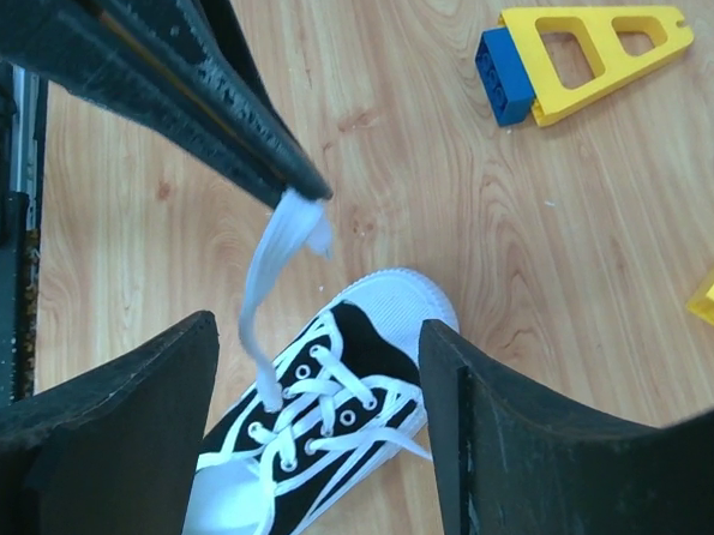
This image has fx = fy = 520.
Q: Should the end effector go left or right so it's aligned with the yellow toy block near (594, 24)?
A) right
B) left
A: A
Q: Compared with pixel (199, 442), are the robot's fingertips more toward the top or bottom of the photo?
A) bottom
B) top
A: B
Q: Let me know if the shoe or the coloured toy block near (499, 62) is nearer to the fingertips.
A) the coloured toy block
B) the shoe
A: B
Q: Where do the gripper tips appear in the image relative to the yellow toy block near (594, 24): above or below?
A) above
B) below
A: B
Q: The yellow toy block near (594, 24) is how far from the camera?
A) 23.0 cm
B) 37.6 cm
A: B
